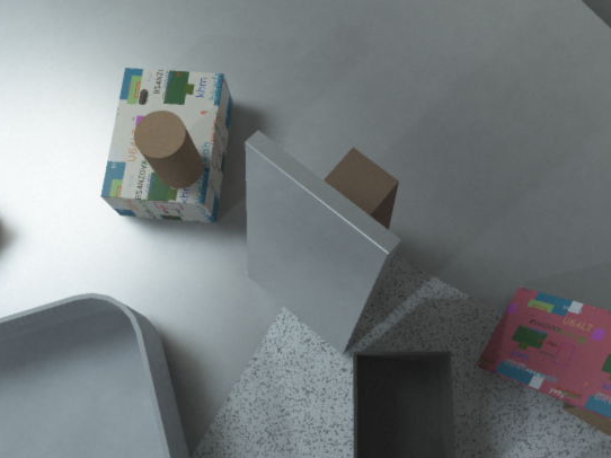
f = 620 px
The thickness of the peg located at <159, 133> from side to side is 3.9cm.
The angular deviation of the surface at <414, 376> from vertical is 90°.
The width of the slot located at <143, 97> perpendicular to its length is 0.7cm.
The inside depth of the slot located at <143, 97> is 0.8cm.
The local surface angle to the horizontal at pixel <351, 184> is 0°.
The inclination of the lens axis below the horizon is 71°.
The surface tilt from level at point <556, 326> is 41°.
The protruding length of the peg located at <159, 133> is 6.0cm.
